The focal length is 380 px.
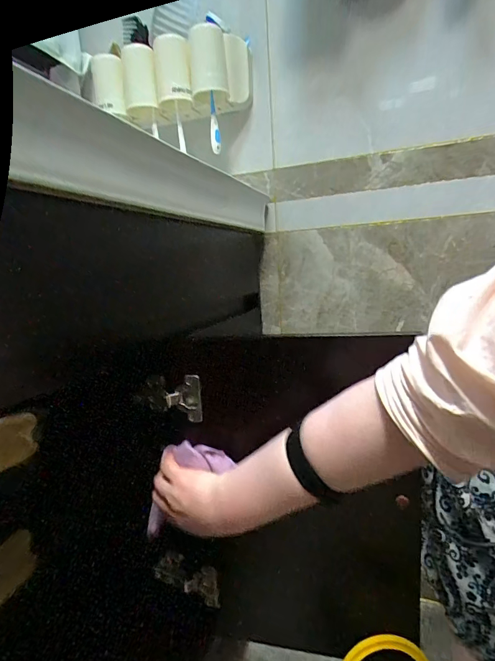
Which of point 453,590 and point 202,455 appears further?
point 453,590

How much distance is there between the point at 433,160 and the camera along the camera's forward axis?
2.152 feet

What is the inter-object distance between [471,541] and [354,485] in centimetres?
29.1

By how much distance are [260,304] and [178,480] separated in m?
0.442

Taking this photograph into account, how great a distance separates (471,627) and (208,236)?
696mm

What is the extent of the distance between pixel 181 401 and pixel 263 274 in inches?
15.09

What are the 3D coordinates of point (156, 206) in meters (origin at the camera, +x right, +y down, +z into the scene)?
(-0.099, -0.134, 0.416)

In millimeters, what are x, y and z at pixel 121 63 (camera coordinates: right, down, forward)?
(-241, -509, 733)

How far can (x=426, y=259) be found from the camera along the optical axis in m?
0.687

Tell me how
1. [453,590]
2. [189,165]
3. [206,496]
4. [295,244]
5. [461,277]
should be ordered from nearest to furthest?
[206,496] → [189,165] → [453,590] → [461,277] → [295,244]

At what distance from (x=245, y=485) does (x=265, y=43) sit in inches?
33.54

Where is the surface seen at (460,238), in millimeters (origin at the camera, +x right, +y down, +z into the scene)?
(365, -158, 657)

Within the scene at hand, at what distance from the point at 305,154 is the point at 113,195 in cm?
99.9

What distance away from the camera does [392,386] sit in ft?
0.956

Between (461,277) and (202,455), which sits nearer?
(202,455)

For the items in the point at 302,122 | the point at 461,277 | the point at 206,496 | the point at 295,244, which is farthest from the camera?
the point at 302,122

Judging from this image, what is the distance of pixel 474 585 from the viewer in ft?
1.645

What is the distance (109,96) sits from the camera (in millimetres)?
762

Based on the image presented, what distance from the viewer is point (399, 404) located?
0.283 meters

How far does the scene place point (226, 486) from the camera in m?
0.397

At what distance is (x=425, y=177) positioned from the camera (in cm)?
67.2

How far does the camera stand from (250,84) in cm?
78.1

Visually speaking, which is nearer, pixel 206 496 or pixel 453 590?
pixel 206 496
